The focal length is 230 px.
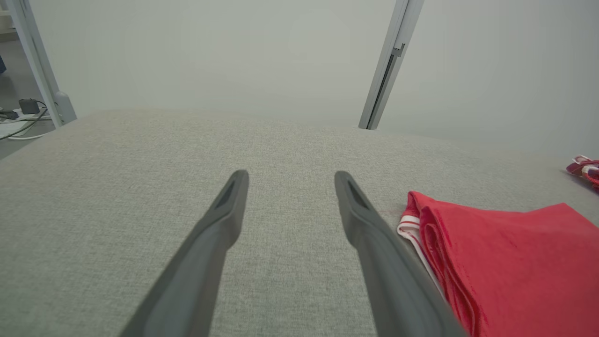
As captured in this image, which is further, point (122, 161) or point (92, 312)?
point (122, 161)

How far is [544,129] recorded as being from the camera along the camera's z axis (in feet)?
2.468

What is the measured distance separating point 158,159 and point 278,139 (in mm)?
168

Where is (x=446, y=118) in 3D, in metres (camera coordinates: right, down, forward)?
(0.490, -0.135, 0.758)

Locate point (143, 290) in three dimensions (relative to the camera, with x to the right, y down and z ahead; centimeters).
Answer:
(-11.1, 9.3, 15.5)

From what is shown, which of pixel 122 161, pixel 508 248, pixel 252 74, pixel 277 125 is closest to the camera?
pixel 508 248

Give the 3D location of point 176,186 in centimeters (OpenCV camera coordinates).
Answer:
(-13.2, 2.9, 24.2)

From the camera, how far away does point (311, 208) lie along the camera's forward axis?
238mm

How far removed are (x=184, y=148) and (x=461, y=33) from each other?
758mm

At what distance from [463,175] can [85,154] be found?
515 mm

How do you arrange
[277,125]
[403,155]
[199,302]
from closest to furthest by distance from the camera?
1. [199,302]
2. [403,155]
3. [277,125]

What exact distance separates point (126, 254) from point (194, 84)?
0.649 metres

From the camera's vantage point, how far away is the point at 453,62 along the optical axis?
0.661m

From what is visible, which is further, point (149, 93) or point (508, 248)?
point (149, 93)

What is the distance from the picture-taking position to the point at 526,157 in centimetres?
43.0

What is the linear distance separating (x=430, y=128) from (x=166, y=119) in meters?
0.784

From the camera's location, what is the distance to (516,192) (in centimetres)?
31.1

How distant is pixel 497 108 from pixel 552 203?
1.850ft

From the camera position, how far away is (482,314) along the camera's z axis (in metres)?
0.150

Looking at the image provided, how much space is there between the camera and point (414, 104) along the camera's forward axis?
73.8cm

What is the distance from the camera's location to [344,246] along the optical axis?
0.668 feet

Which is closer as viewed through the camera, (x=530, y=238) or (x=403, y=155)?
(x=530, y=238)

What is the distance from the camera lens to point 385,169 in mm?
318
